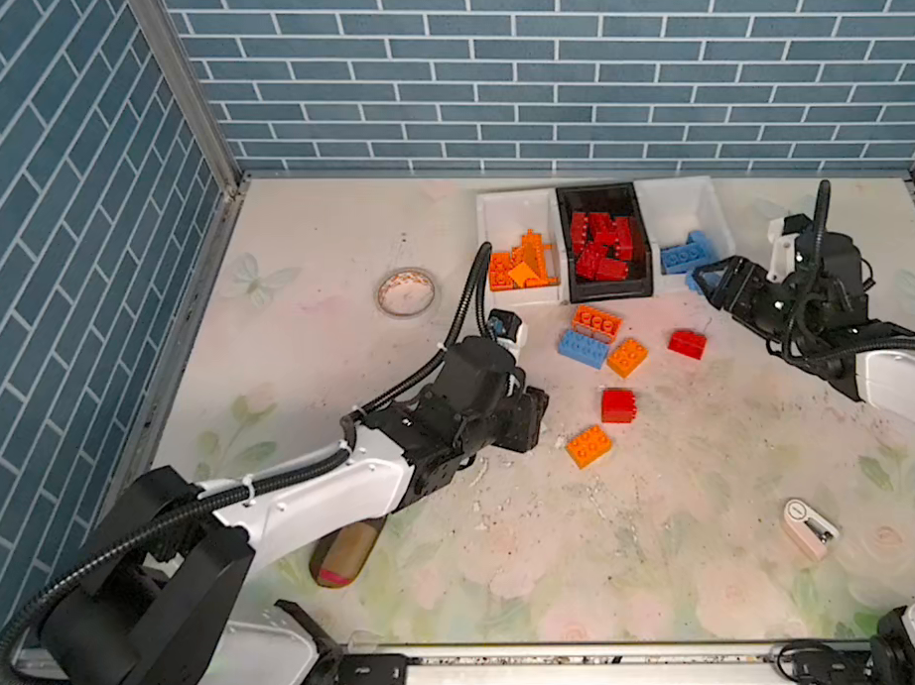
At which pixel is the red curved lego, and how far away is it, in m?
(680, 341), 1.020 m
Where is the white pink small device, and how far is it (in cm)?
(808, 526), 84.6 cm
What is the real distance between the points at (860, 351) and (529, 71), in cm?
65.5
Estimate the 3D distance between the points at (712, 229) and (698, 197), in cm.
6.1
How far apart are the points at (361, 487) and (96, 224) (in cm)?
57.8
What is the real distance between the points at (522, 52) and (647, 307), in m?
0.420
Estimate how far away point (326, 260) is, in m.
1.120
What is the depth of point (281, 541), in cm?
49.5
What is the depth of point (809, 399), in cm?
97.6
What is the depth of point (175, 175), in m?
1.114
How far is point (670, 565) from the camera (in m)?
0.842
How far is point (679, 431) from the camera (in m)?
0.945
